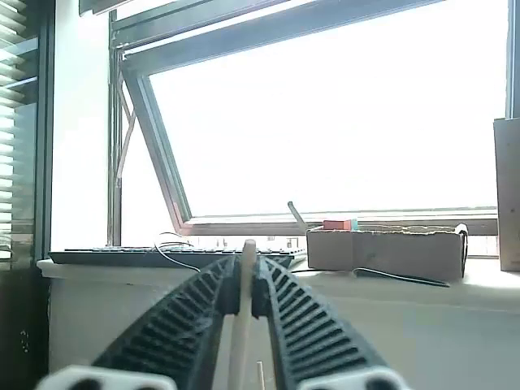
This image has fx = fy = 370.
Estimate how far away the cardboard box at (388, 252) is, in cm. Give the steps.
True size ≈ 18.2 cm
Edges: (308, 253), (466, 252)
Size in the image = √((466 − 308)² + (253 − 252)²) = 158 px
Distance = focal length × true size ÷ size in the image = 370 × 18.2 ÷ 158 = 42.6 cm
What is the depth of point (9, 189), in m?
0.688
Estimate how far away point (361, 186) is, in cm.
73.1
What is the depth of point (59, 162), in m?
0.751
